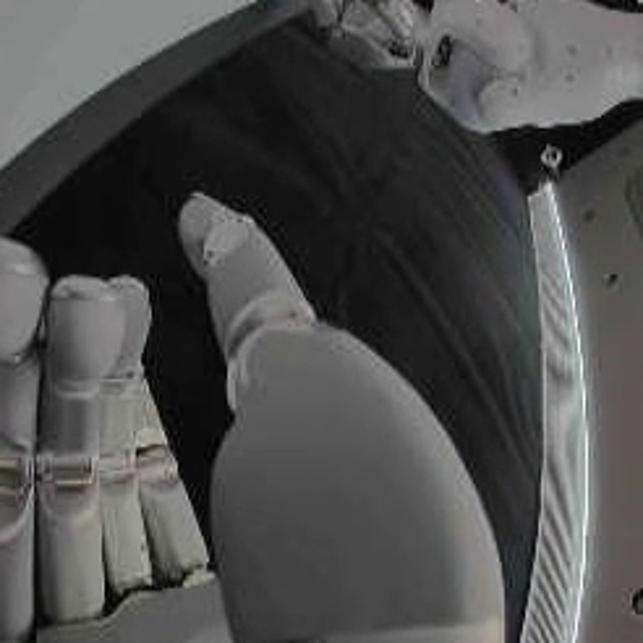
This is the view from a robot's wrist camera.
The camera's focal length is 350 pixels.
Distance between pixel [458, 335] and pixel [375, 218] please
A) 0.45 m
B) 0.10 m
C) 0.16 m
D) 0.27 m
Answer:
A
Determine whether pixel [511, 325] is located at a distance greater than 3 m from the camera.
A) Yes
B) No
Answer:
B
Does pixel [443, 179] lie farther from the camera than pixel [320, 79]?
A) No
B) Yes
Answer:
B
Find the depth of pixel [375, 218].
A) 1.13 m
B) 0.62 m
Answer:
A
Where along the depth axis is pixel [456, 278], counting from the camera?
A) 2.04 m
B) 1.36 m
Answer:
B
